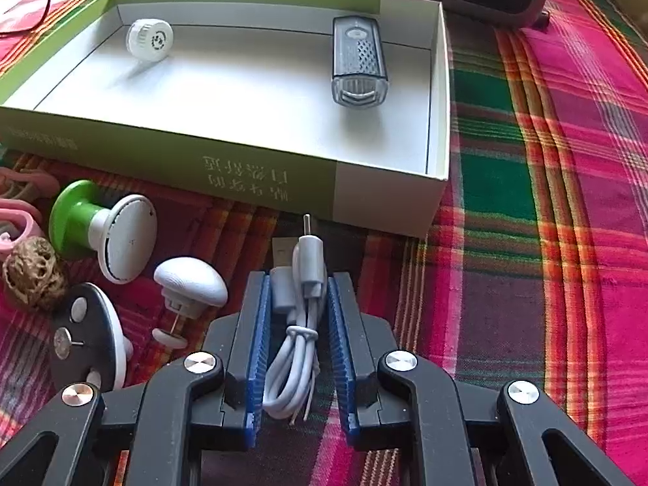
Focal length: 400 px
To drag the white mushroom knob near (190, 284) away from the black disc, should I pull it leftward in the picture?
no
Would a student be correct in claiming the camera is closer to the white round cap near (150, 39) than to the black disc?
no
If you covered the half of the photo that does show the green-and-white knob near (101, 225), which half would stay visible, left or right?
right
If this photo were cropped to just its left half, would most of the green-and-white knob near (101, 225) survive the crop?
yes
